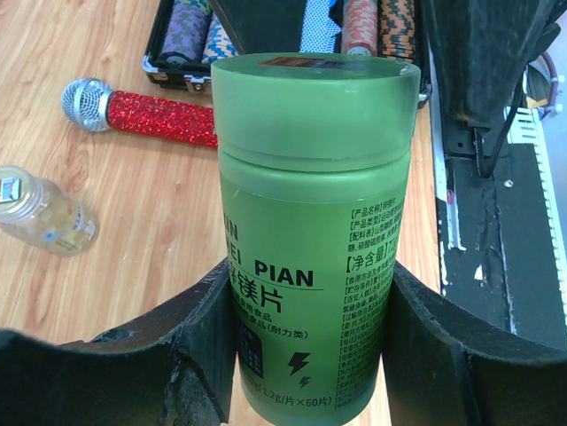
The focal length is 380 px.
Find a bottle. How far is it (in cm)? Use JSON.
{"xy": [315, 111], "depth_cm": 7.2}
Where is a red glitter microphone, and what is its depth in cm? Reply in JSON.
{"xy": [101, 108], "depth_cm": 36.1}
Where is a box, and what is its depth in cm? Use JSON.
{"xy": [185, 77], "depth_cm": 38.6}
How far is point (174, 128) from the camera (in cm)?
36.8
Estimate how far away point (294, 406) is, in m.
0.11
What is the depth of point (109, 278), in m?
0.34
